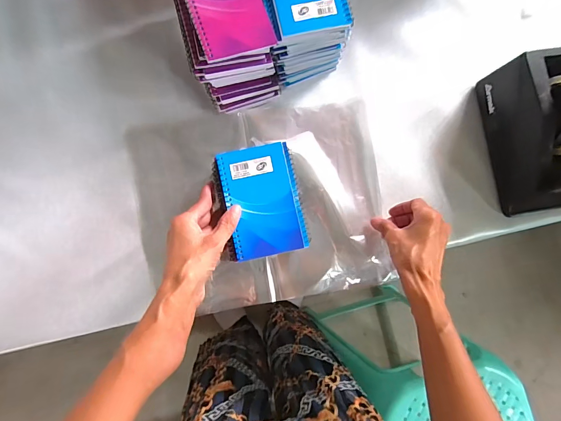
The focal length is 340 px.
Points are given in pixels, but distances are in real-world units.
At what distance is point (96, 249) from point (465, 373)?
1.464 feet

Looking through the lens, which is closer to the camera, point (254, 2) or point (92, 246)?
point (254, 2)

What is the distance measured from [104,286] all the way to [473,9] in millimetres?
684

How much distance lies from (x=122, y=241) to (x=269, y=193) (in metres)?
0.208

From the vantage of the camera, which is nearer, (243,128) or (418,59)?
(243,128)

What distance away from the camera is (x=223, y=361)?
0.741m

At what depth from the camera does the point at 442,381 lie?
0.353 m

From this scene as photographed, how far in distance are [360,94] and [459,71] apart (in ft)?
0.559

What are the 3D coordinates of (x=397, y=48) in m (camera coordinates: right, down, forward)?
(0.173, -0.246, 0.525)

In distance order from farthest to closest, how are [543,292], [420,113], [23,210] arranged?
[543,292] → [420,113] → [23,210]

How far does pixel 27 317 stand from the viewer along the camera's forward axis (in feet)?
1.385

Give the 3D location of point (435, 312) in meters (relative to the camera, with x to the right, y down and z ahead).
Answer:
(0.157, 0.104, 0.364)

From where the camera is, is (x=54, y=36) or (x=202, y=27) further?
(x=54, y=36)

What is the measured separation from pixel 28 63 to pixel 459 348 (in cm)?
62.7

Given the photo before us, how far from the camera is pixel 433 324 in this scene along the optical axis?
36.1cm

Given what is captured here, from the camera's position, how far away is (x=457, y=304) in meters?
1.521

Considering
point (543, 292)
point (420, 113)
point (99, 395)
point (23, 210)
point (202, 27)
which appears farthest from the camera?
point (543, 292)

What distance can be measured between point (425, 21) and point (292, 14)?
26.6cm

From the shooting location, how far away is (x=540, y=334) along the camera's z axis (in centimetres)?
151.5

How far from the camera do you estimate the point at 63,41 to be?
17.74 inches

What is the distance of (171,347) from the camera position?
315 mm

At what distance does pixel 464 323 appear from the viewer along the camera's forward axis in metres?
1.511

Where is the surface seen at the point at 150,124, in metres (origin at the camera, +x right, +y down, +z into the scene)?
(-0.180, -0.119, 0.454)
